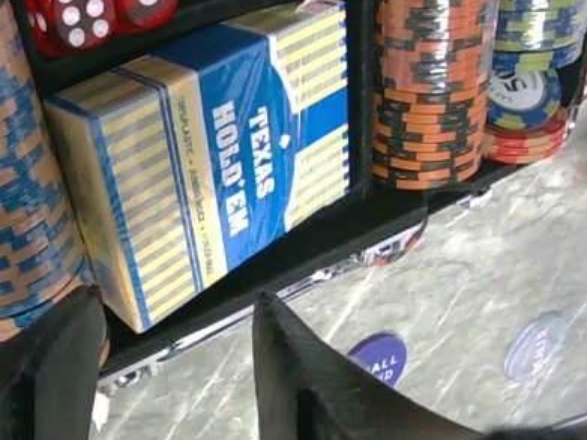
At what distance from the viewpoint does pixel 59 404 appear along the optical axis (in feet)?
0.320

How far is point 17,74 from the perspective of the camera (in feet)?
0.423

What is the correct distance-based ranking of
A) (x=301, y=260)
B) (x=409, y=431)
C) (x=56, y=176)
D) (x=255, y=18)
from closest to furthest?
(x=409, y=431)
(x=56, y=176)
(x=255, y=18)
(x=301, y=260)

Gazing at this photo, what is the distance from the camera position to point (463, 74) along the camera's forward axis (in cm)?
20.3

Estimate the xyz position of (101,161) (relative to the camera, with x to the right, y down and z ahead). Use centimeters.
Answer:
(-4.5, -1.4, 14.5)

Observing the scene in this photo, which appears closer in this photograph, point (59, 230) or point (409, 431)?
point (409, 431)

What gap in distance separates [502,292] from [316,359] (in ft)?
0.999

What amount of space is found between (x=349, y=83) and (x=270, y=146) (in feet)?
0.144

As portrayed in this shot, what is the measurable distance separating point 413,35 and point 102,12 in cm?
9.3

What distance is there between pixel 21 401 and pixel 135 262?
0.085 metres

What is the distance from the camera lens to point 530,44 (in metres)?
0.222

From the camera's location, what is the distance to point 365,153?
0.226 m

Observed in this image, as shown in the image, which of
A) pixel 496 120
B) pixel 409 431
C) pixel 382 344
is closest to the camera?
pixel 409 431

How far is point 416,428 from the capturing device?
0.243 feet

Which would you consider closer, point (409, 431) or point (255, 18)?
point (409, 431)

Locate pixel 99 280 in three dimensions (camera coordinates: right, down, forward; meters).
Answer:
(-0.053, 0.016, 0.172)

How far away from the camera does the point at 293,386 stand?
9.0 centimetres

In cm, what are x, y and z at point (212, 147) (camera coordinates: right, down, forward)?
(-2.2, -1.9, 17.0)

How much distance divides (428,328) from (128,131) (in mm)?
247

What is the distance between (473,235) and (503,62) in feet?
0.420

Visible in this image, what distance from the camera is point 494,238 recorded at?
0.352m

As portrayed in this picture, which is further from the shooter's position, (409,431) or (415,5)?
(415,5)

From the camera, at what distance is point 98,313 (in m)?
0.130
